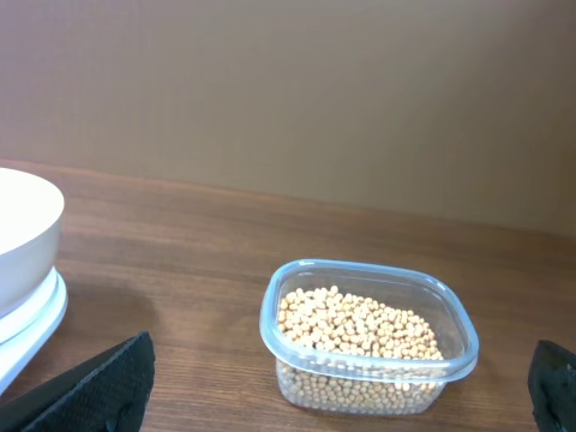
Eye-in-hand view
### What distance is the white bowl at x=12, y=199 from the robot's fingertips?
36.2 cm.

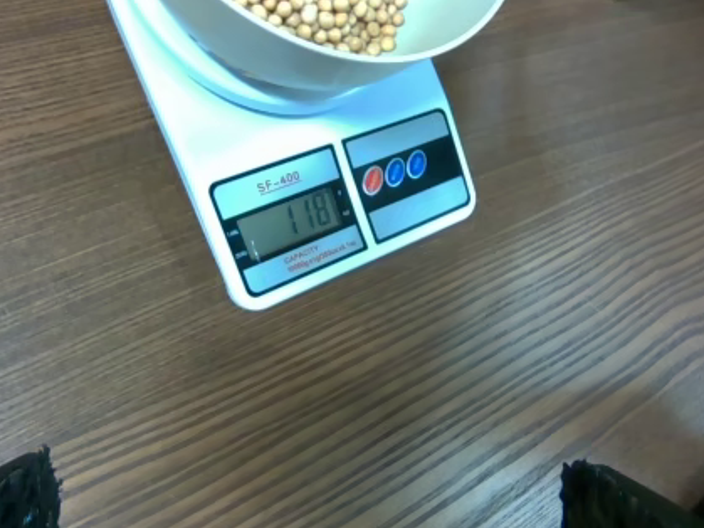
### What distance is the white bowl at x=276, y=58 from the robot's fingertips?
15.4 cm.

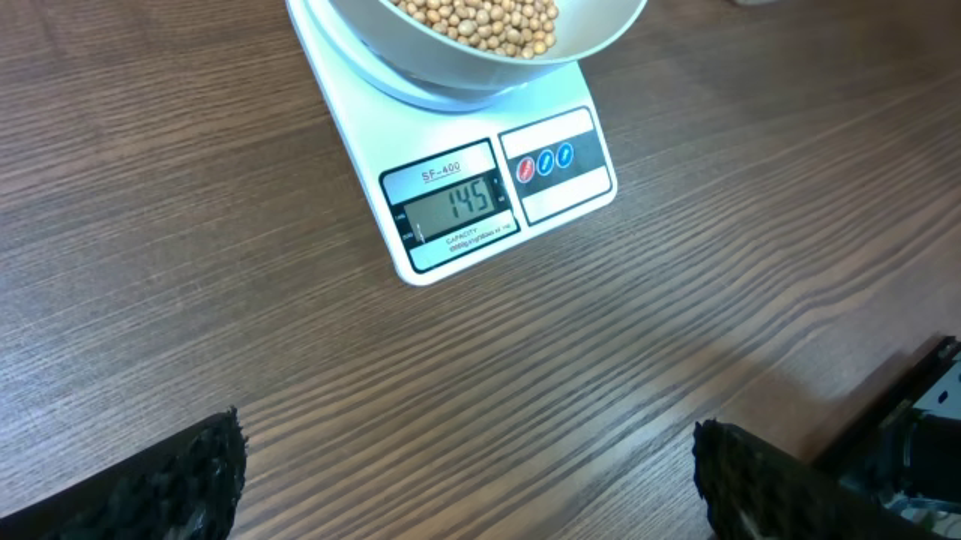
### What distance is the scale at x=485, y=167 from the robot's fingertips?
19.5 cm.

